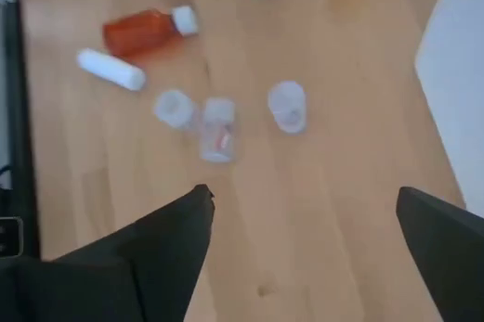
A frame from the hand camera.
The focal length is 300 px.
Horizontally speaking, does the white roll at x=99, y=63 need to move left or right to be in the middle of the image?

right

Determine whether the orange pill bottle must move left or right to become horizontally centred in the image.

right

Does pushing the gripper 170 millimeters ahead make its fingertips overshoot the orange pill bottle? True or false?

false

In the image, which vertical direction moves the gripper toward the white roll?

up

